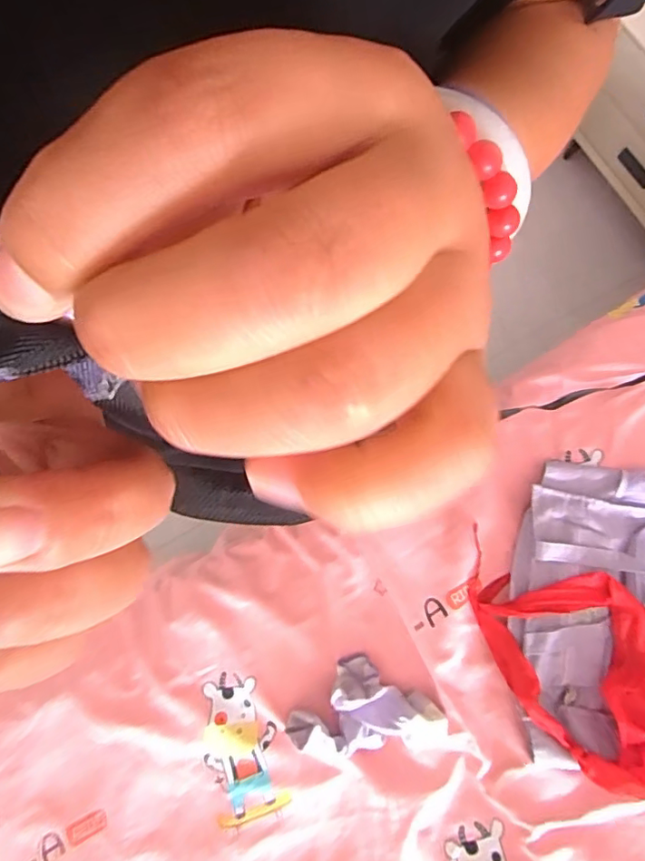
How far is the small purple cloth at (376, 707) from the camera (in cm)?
63.6
